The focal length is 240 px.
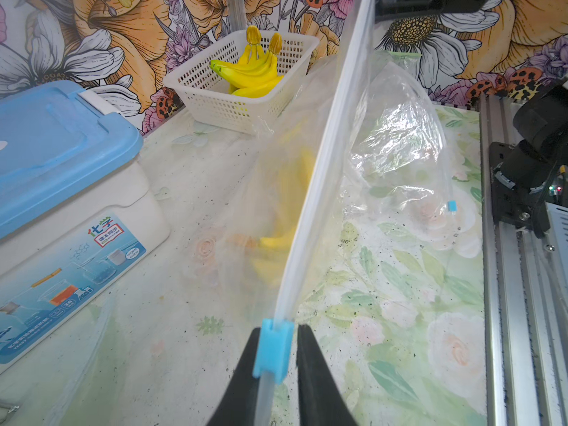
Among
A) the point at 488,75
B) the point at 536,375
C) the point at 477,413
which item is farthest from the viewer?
the point at 488,75

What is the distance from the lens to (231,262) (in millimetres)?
362

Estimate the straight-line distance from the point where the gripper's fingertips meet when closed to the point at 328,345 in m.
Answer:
0.226

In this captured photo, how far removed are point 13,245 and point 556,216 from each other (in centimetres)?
70.9

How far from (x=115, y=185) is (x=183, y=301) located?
16.5 centimetres

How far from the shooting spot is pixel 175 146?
54.4 centimetres

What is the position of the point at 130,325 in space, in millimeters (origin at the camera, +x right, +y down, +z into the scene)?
(-201, 137, 315)

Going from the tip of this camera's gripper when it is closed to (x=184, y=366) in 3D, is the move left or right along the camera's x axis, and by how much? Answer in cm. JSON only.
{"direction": "left", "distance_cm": 11.7}

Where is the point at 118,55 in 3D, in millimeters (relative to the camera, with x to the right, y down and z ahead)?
(-357, -319, 504)

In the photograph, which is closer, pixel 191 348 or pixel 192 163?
pixel 191 348

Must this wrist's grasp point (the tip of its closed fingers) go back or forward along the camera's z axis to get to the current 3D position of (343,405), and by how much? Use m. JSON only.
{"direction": "back", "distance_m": 0.035}

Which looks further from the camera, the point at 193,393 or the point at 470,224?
the point at 470,224

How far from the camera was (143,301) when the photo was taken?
0.334 m

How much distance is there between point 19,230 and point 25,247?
21 mm

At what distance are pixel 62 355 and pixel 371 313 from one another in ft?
1.269

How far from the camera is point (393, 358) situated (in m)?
0.281

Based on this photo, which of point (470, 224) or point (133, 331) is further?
point (470, 224)

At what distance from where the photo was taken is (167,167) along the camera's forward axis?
502 mm

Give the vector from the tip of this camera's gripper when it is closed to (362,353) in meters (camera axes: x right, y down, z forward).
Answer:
(0.093, 0.107, 0.188)

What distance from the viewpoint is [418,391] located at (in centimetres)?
26.2

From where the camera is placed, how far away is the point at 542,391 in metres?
0.262

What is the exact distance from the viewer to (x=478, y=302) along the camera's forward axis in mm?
314

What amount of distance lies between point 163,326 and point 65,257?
0.135m

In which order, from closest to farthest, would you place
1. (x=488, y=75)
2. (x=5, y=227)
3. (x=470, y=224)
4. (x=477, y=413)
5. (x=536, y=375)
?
(x=5, y=227) → (x=477, y=413) → (x=536, y=375) → (x=470, y=224) → (x=488, y=75)

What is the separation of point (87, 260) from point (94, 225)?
0.153ft

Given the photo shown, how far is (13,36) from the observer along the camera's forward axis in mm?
367

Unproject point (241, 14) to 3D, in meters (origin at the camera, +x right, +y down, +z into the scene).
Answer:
(-0.136, -0.590, 0.742)
